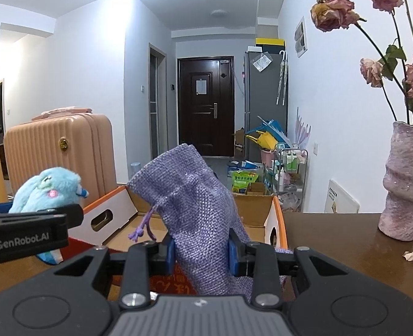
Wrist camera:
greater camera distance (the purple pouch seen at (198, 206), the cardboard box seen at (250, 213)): cardboard box
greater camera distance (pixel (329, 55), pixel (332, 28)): pixel (329, 55)
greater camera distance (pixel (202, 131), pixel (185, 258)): pixel (202, 131)
